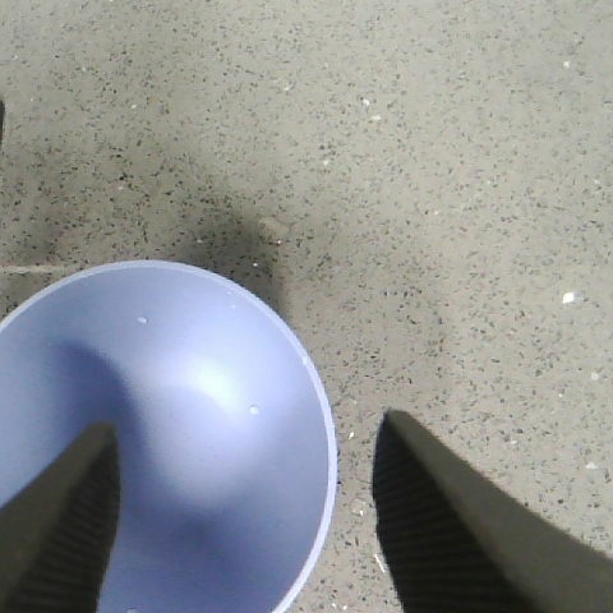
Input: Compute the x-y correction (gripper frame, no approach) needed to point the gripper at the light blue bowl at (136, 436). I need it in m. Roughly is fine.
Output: left by 0.05 m; down by 0.09 m
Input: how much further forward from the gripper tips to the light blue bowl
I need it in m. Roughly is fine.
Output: 0.15 m
